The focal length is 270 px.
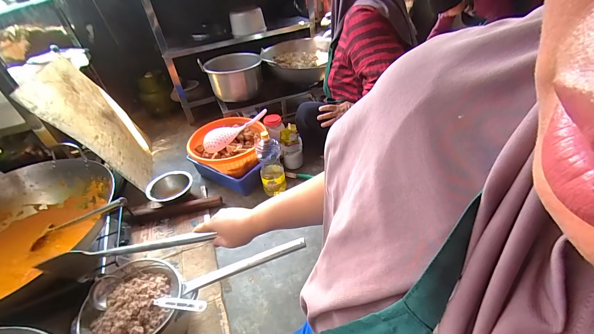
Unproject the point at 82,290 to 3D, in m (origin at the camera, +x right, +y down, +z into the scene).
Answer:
(-0.705, 0.406, 0.894)

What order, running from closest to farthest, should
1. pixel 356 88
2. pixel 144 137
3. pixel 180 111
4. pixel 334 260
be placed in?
pixel 334 260
pixel 356 88
pixel 144 137
pixel 180 111

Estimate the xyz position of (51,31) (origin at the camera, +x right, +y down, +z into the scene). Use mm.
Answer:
(-1385, -763, 1538)

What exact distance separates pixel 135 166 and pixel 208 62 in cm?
78.0

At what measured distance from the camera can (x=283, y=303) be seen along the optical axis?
863 millimetres

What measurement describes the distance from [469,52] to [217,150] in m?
1.18

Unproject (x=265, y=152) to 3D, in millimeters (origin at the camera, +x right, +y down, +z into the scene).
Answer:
(-129, -59, 1130)

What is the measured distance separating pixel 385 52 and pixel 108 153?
1156 millimetres

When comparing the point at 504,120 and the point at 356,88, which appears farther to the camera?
the point at 356,88

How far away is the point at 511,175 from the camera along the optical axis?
0.13 m

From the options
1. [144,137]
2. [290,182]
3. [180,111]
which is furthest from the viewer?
[180,111]

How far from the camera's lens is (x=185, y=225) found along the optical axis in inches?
45.12

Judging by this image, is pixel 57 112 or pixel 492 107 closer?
pixel 492 107

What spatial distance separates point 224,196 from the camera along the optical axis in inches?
48.91

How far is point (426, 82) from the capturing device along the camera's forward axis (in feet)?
0.58

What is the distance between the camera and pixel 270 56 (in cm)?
174.2

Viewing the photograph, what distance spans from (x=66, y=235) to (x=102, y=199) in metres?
0.15

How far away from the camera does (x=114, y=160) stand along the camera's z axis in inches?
46.33

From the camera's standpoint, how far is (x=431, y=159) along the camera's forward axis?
165mm

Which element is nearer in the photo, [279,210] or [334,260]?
[334,260]

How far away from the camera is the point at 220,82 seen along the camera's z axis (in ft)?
4.59

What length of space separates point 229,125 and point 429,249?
129.5cm

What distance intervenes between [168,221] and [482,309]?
4.047 feet
